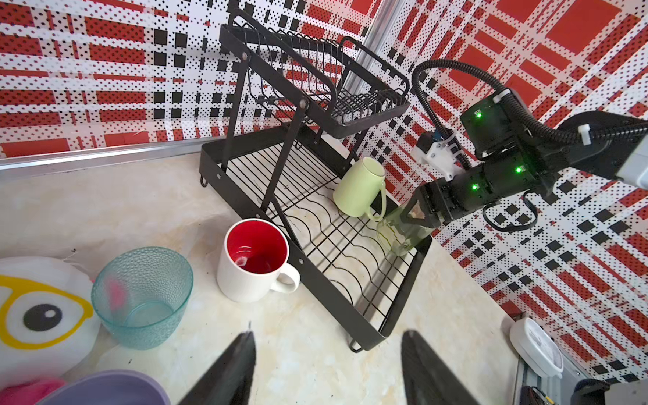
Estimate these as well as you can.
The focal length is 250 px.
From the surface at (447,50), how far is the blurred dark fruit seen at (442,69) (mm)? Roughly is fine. Blurred dark fruit not found.
Find a teal cup and give the pixel. (142,295)
From the surface at (182,362), how far is the white red-lined mug seen at (254,261) (mm)? Roughly is fine. 145 millimetres.
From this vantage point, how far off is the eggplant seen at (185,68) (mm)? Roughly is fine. Eggplant not found.
How far from the camera would you say the surface at (308,387) is (mm)? Roughly is fine. 321 millimetres.
